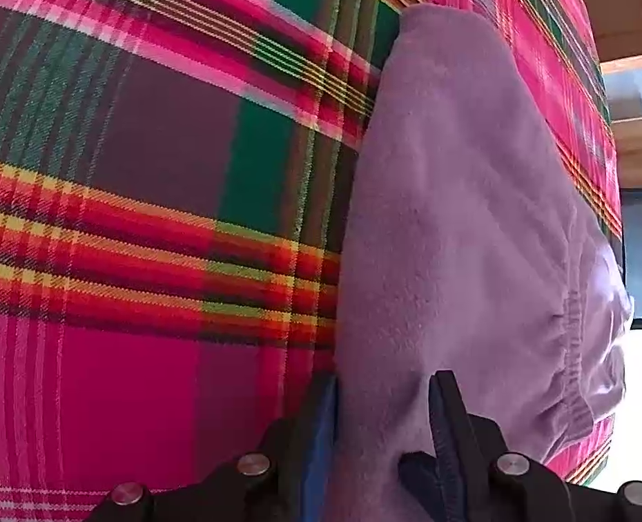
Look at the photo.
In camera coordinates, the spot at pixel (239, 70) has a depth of 12 centimeters.
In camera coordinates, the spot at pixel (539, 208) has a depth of 19 centimeters.
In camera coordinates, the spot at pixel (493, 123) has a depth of 17 centimeters.
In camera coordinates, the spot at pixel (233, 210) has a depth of 11 centimeters.
